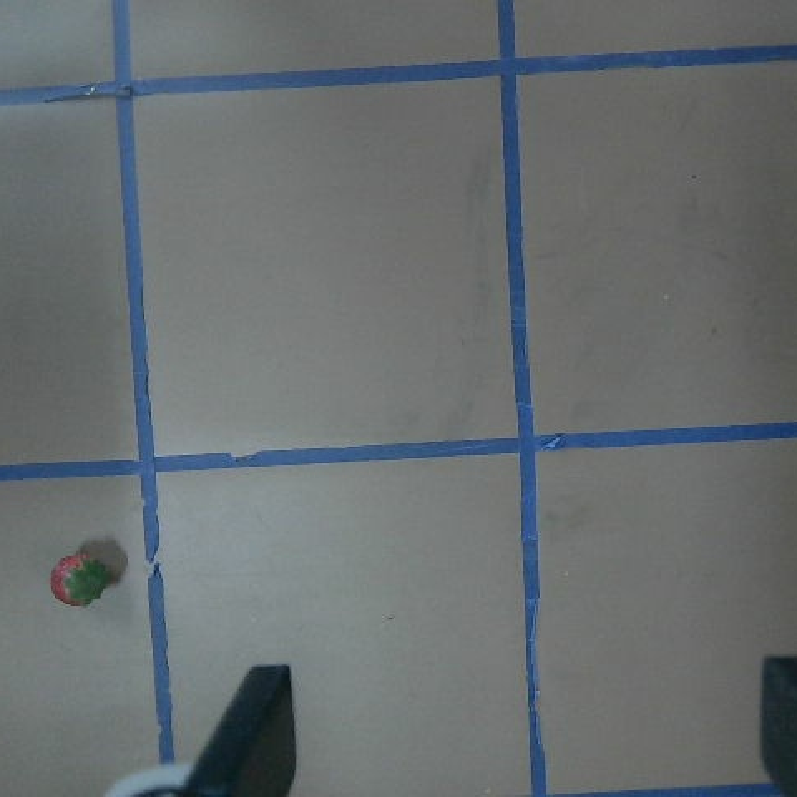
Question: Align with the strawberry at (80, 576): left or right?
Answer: Left

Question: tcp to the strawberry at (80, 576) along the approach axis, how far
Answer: 11.8 in

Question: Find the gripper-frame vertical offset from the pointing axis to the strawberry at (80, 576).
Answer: 3.2 in down

